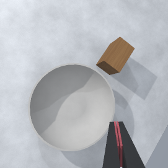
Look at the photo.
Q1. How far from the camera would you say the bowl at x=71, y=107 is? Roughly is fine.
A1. It's roughly 37cm from the lens.

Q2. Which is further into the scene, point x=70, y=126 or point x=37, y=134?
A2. Looks like point x=70, y=126.

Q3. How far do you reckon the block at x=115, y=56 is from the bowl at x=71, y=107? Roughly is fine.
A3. It's about 13cm.

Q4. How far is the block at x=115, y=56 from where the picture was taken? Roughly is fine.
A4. It's about 33cm away.

